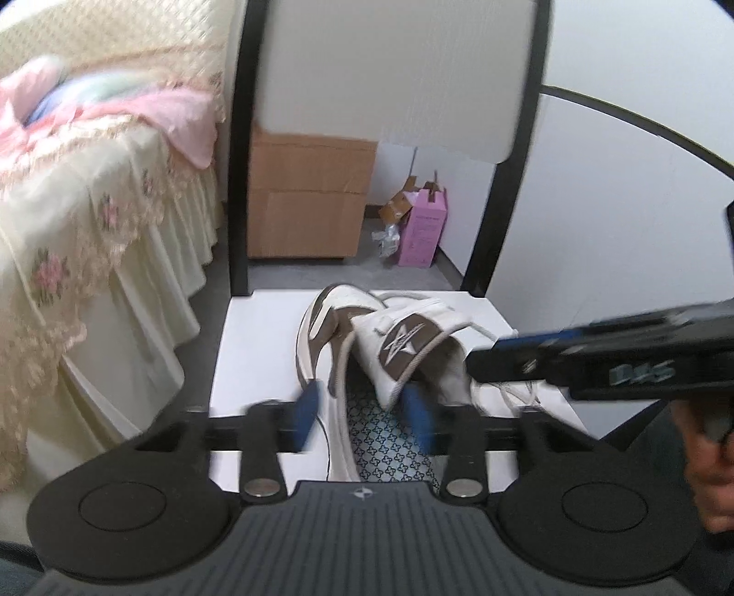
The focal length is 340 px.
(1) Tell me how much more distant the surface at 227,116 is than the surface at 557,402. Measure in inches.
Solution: 29.6
